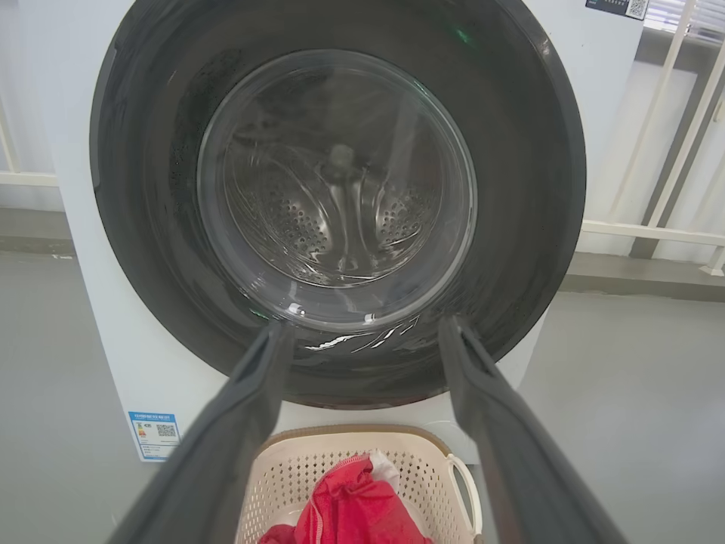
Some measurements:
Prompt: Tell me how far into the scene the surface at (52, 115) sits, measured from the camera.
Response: About 35.8 centimetres

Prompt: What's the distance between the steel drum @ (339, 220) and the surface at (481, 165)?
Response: About 18.5 centimetres

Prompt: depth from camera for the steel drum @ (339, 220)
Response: About 46.7 centimetres

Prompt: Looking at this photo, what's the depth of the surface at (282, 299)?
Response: About 49.1 centimetres

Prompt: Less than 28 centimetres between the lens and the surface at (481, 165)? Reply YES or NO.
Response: NO

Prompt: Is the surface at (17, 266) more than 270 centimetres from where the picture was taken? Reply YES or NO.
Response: NO

